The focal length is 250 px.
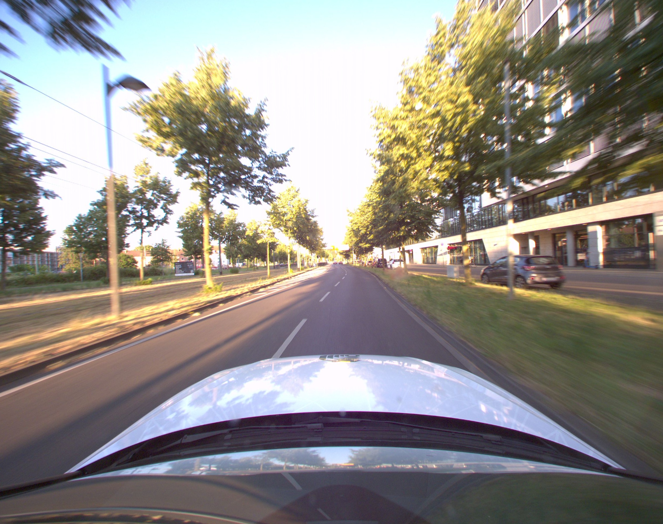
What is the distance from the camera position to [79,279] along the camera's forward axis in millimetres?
37971

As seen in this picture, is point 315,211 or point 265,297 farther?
point 315,211

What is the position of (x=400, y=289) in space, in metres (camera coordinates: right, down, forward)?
(2.70, 1.20, 10.36)

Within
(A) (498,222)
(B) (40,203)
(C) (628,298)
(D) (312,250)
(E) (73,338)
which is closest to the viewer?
(E) (73,338)

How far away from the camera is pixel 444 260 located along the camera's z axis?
1715 inches

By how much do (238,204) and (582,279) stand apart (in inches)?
702

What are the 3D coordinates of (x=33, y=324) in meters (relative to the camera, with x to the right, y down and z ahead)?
(-7.54, 1.58, 6.18)

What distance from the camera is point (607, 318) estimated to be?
4575 millimetres

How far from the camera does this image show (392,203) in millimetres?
10142

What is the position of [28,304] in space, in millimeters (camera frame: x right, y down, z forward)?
(-13091, 1847, 10569)

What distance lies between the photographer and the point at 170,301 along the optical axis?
886cm

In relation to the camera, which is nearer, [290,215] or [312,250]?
[290,215]

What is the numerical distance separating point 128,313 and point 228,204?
6.62 m

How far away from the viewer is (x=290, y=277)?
22.8 m

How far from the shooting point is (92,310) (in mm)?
8067

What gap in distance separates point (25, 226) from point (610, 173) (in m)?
38.2

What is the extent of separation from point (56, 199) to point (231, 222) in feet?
85.8

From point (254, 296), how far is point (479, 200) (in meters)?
12.2

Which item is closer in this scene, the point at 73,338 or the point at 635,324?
the point at 635,324

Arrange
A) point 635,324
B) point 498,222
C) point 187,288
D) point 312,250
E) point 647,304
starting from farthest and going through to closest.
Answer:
point 312,250 → point 498,222 → point 187,288 → point 647,304 → point 635,324

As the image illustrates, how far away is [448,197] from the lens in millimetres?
13434

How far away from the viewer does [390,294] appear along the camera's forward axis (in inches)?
422

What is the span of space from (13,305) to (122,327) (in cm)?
1058
